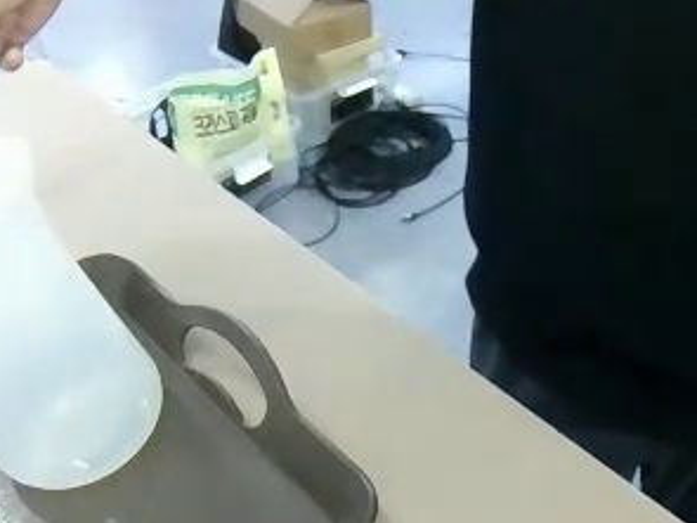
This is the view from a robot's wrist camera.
Prompt: Is the flask seen at [46, 360] more than 230 millimetres from where the picture was taken?
Response: yes

Prompt: Nearer to camera: the point at [187, 320], or the point at [20, 270]?
Response: the point at [20, 270]

Prompt: Camera-to-point at [112, 512] range? No need to be exact. Say it as you would aloud.
Response: four hundred sixteen millimetres

